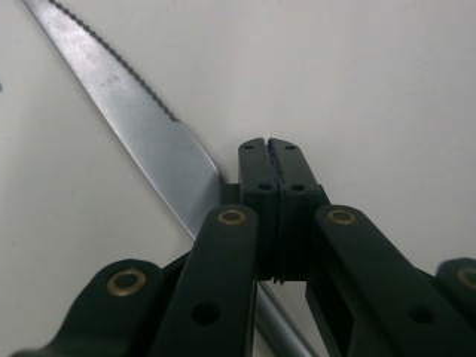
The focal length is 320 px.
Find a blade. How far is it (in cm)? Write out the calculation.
Location: (145, 140)
Endpoints: (107, 121), (148, 89)
Apparent span = √((148 - 107)² + (121 - 89)²) = 52 px
True span ≈ 1.8 cm
Distance from the camera = focal length · true span / apparent span = 320 · 1.8 / 52 = 11.1 cm
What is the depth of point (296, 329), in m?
0.10
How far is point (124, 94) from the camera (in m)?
0.11
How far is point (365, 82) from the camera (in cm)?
12.3
